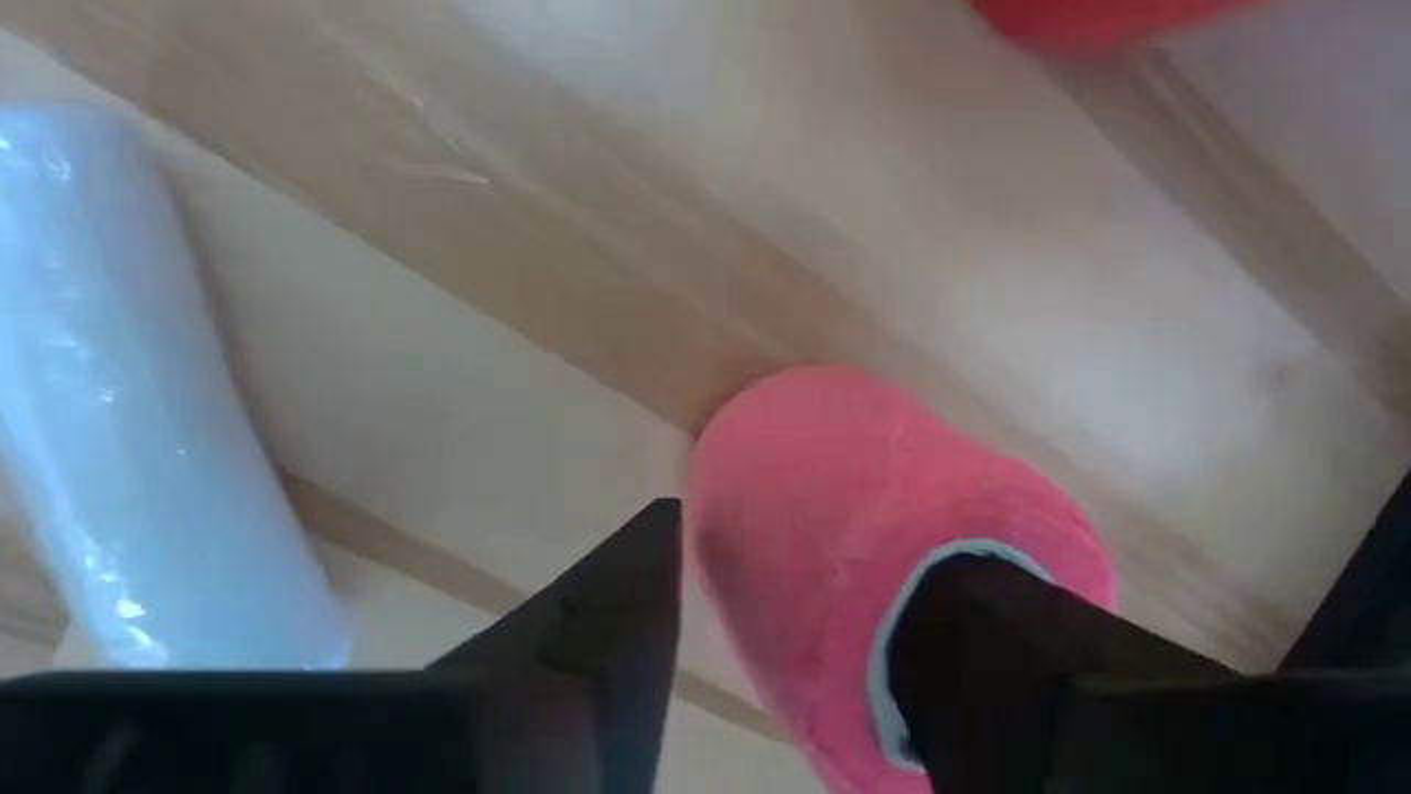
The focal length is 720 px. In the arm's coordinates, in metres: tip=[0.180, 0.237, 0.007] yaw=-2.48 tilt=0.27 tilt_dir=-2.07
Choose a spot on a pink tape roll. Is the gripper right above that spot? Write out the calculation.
Pink tape roll: at (882, 508)
Going straight down, the gripper lands at: (780, 523)
Offset right in the picture ≈ 0.003 m
Offset up in the picture ≈ 0.013 m
Picture right, in the arm's axes = (cos(yaw), sin(yaw)) = (cos(-2.48), sin(-2.48)) = (-0.789, -0.614)
Picture up, in the arm's axes = (-sin(yaw), cos(yaw)) = (0.614, -0.789)
Move = offset right × picture right + offset up × picture up = 0.003 × (-0.789, -0.614) + 0.013 × (0.614, -0.789) = (0.006, -0.012) m
Goal = tip + move = (0.180, 0.237) + (0.006, -0.012) = (0.186, 0.225) m
Distance to move = √(0.006² + (-0.012)²) = 0.013 m
Lined up (within 0.02 m)? 0.013 < 0.02, so yes
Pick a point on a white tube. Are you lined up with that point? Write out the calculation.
White tube: at (155, 420)
Going straight down, the gripper lands at: (780, 523)
Offset right in the picture ≈ -0.080 m
Offset up in the picture ≈ 0.021 m
Picture right, in the arm's axes = (cos(yaw), sin(yaw)) = (cos(-2.48), sin(-2.48)) = (-0.789, -0.614)
Picture up, in the arm's axes = (-sin(yaw), cos(yaw)) = (0.614, -0.789)
Move = offset right × picture right + offset up × picture up = -0.080 × (-0.789, -0.614) + 0.021 × (0.614, -0.789) = (0.076, 0.033) m
Goal = tip + move = (0.180, 0.237) + (0.076, 0.033) = (0.256, 0.270) m
Distance to move = √(0.076² + 0.033²) = 0.083 m
Lined up (within 0.02 m)? 0.083 ≥ 0.02, so no
